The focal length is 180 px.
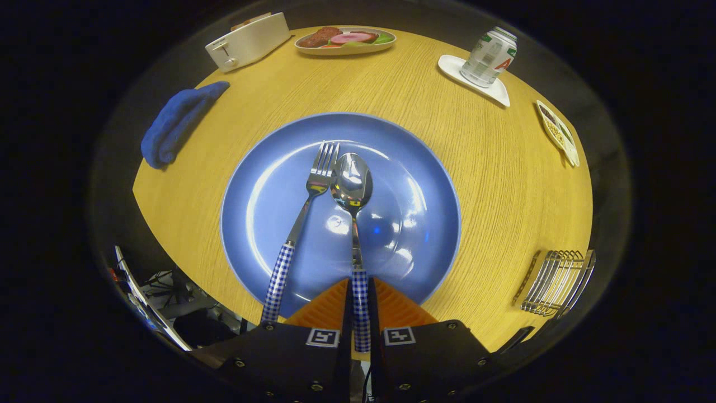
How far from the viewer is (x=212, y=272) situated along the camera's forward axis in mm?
151

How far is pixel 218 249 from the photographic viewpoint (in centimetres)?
15.6

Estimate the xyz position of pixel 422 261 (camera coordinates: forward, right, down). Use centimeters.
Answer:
(14.3, 5.0, 5.0)

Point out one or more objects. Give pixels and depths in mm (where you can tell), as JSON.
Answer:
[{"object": "white toaster", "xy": [248, 41]}, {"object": "fork", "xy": [305, 212], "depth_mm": 151}, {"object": "wire cutlery holder", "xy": [554, 279]}, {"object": "spoon", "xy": [352, 190], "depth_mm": 155}, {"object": "white coaster", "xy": [497, 93]}, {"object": "blue plate", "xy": [268, 184], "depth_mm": 157}]

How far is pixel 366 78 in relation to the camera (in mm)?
198

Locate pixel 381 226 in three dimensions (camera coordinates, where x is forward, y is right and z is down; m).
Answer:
(0.154, 0.016, 0.018)

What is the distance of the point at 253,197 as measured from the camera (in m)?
0.152

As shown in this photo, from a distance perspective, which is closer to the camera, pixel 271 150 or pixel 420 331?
pixel 420 331

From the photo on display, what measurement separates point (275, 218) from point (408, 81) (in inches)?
10.60

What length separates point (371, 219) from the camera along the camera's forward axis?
0.155m

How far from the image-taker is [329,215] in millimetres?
157

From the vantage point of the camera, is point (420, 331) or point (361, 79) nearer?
point (420, 331)

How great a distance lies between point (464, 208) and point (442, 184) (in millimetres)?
48

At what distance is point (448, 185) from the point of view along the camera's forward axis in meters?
0.138

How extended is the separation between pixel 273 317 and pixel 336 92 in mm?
282

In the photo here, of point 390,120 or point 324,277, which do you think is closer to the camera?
point 324,277

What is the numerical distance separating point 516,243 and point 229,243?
30.3cm

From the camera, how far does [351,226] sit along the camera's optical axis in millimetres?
154
